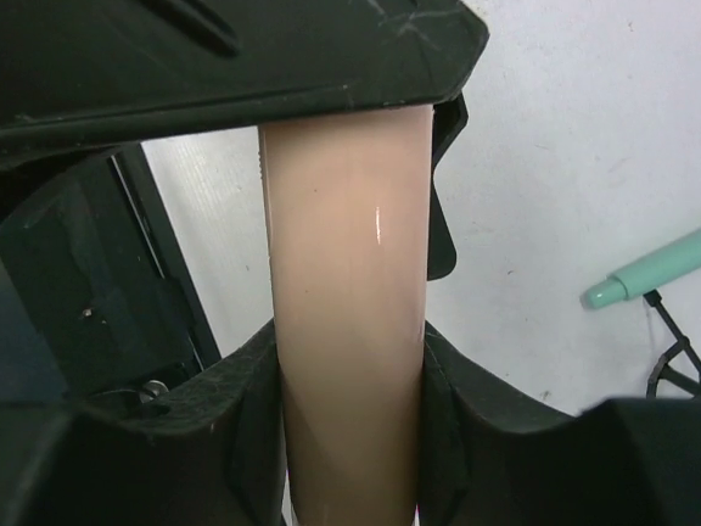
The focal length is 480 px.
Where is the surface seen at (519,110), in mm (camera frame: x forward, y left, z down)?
(471, -168, -152)

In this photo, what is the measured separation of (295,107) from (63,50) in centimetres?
3.2

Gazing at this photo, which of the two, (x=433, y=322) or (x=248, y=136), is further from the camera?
(x=433, y=322)

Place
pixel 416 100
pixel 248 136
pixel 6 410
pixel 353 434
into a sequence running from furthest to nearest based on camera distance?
pixel 248 136 → pixel 353 434 → pixel 416 100 → pixel 6 410

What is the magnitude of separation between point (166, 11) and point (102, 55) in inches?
0.42

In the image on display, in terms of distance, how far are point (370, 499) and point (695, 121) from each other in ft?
1.81

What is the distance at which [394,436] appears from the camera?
9.7 centimetres

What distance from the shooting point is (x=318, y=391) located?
0.09 metres

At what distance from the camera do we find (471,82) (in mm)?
465

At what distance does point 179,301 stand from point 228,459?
0.45 m

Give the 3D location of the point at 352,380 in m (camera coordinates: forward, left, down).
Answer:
(0.091, 0.000, 0.022)

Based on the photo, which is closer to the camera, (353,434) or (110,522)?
(110,522)

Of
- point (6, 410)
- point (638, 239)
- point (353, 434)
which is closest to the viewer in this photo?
point (6, 410)

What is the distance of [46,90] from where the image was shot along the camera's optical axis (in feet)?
0.22

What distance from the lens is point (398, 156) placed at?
82 mm

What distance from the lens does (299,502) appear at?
0.358 feet

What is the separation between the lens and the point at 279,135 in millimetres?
81

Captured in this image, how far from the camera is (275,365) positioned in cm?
10.6

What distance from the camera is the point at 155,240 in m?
0.48

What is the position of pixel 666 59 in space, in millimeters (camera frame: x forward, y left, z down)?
(469, -317, -205)

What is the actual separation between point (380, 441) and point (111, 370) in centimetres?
47.6

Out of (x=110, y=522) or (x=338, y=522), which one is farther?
(x=338, y=522)

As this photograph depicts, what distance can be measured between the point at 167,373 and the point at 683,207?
1.861 ft
